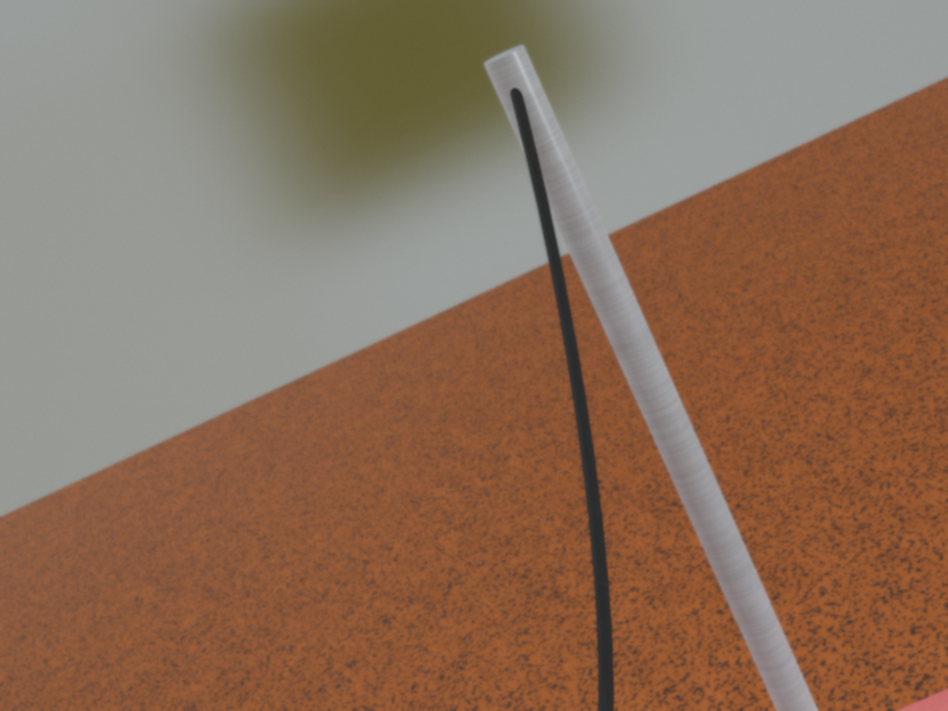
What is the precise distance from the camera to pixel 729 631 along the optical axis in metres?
2.235

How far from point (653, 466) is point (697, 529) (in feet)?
7.721

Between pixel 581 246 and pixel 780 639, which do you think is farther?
pixel 780 639

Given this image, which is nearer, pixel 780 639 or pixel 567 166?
pixel 567 166

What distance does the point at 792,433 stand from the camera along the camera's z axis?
9.134 ft

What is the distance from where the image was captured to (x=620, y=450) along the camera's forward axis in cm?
308.5

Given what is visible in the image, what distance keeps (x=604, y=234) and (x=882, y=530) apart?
74.08 inches

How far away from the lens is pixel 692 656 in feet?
7.272

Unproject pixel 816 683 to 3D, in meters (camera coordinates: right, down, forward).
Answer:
(0.496, 0.476, 2.012)

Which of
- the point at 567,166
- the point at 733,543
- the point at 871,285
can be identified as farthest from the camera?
the point at 871,285

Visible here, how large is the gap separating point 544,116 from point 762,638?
0.825 ft

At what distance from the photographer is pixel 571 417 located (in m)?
3.396

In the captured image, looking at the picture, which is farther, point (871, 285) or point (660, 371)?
point (871, 285)

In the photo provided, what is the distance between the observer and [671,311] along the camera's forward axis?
12.429 ft

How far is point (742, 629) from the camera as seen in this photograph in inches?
24.37

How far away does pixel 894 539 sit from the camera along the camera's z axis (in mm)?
2267

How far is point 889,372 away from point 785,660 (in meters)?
2.334

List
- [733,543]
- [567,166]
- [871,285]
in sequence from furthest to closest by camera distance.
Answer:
[871,285] → [733,543] → [567,166]

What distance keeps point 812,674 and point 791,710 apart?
1484mm

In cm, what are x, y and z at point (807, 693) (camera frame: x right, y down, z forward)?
(15.1, 15.4, 63.0)

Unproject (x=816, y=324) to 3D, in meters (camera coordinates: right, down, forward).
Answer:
(0.801, -0.073, 3.249)

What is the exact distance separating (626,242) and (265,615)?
204.1cm

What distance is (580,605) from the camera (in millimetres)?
2526
